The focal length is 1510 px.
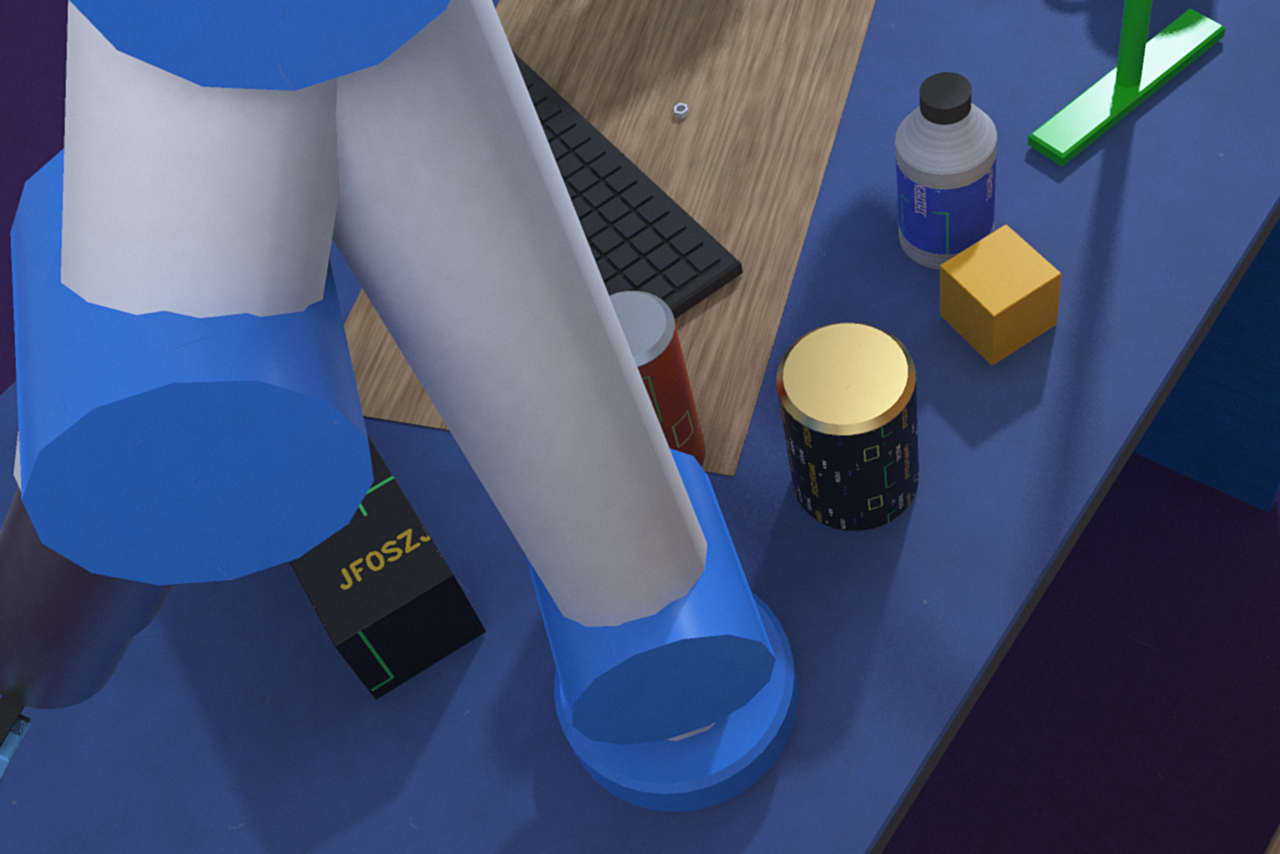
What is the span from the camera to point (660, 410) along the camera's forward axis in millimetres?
842

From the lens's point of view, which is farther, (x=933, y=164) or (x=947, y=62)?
(x=947, y=62)

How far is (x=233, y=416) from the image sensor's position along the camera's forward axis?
16.58 inches

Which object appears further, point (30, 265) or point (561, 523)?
point (561, 523)

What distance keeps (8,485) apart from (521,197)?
0.671 metres

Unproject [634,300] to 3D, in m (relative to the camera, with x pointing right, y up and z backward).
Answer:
(-0.003, 0.069, -0.825)

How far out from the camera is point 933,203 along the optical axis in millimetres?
921

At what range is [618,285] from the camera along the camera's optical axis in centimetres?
98.6

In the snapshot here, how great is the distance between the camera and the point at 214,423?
421 mm

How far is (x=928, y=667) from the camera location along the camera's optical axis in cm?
82.3

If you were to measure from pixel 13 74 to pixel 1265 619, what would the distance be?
2.109 meters

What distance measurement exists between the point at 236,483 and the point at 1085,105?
739 millimetres

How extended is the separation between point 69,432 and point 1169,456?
1546 millimetres

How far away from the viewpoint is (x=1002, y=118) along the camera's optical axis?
1034mm

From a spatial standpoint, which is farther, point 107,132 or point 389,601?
point 389,601

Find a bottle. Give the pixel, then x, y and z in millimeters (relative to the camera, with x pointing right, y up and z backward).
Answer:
(945,172), at (181, 151, -898)

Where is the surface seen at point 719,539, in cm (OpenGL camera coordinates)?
(3.8, -5.3, -71.7)

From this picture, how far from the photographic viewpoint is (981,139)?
896mm
